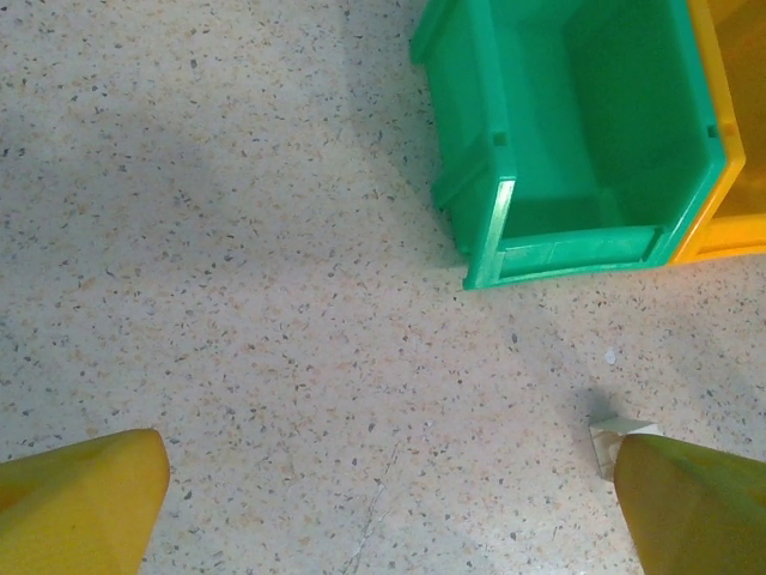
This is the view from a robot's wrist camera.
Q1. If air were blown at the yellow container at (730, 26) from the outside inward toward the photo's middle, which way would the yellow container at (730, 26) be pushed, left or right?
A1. Left

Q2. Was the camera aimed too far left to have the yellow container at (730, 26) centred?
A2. Yes

